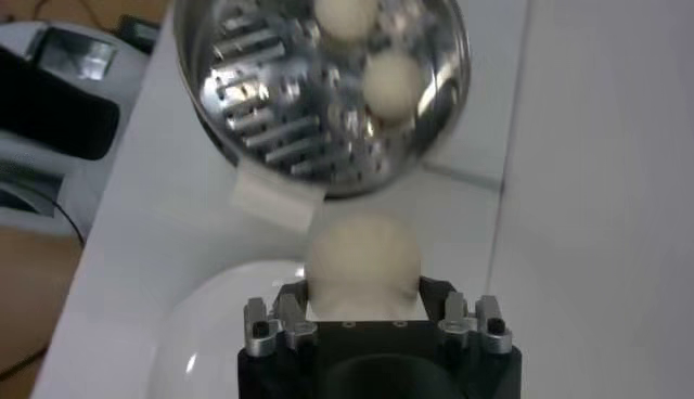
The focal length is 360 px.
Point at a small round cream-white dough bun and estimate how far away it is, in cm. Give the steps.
Pixel: (348, 24)
Opposite edges: (318, 21), (375, 21)
Size in pixels = 375 - 318 = 57 px
True size ≈ 6.5 cm
Distance = focal length * true size / size in pixels = 360 * 6.5 / 57 = 41.1 cm
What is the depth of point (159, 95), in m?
0.52
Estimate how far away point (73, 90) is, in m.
0.87
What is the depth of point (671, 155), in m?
0.35
